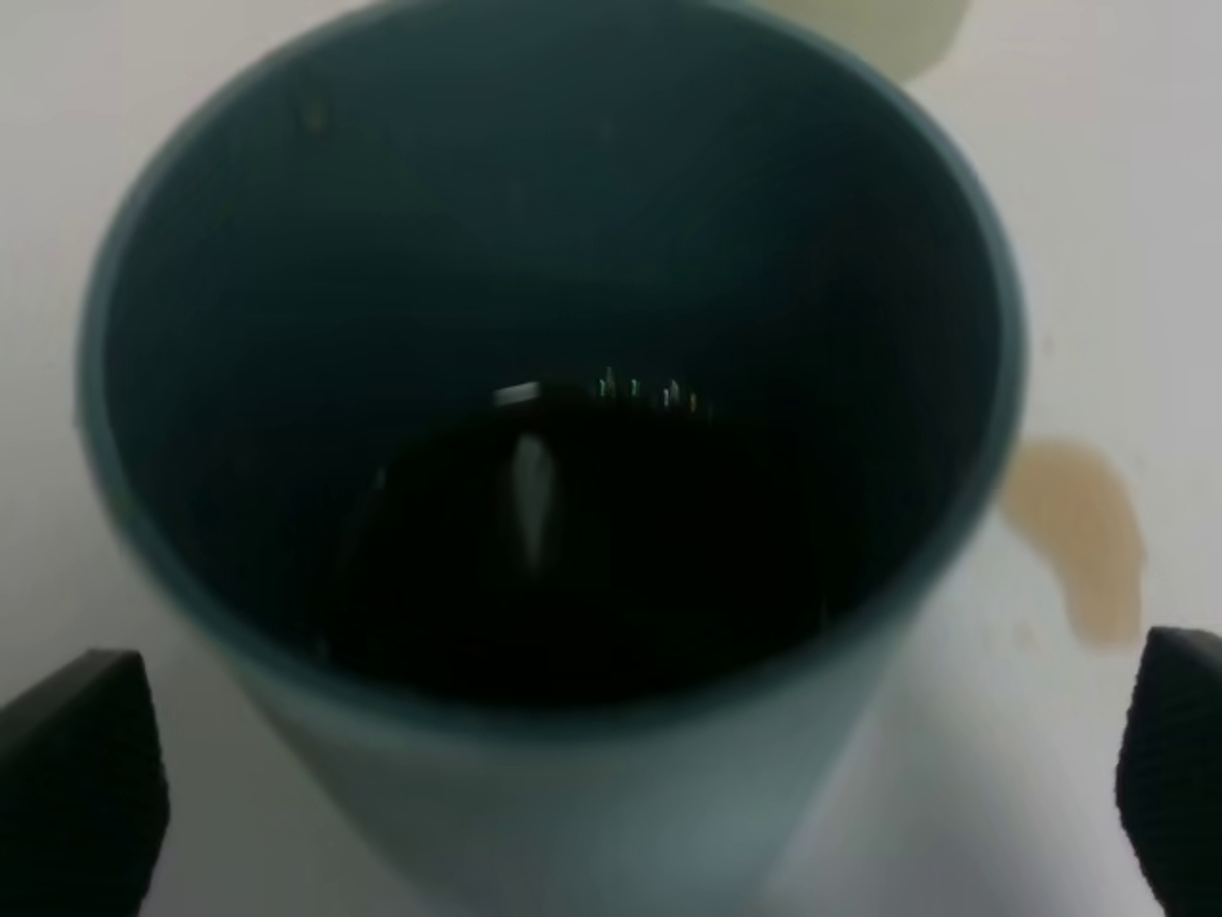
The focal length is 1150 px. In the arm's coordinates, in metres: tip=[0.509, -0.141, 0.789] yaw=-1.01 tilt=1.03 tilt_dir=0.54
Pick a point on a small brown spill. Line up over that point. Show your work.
Small brown spill: at (1066, 501)
Spot straight below the gripper: (636, 848)
Error right in the picture ≈ 0.064 m
Error up in the picture ≈ 0.052 m
Picture right, in the arm's axes = (cos(yaw), sin(yaw)) = (cos(-1.01), sin(-1.01)) = (0.532, -0.847)
Picture up, in the arm's axes = (-sin(yaw), cos(yaw)) = (0.847, 0.532)
Move = error right × picture right + error up × picture up = 0.064 × (0.532, -0.847) + 0.052 × (0.847, 0.532) = (0.078, -0.027) m
Goal = tip + move = (0.509, -0.141) + (0.078, -0.027) = (0.587, -0.168) m
Distance to move = √(0.078² + (-0.027)²) = 0.083 m
Lined up already (within 0.02 m)? 0.083 ≥ 0.02, so no
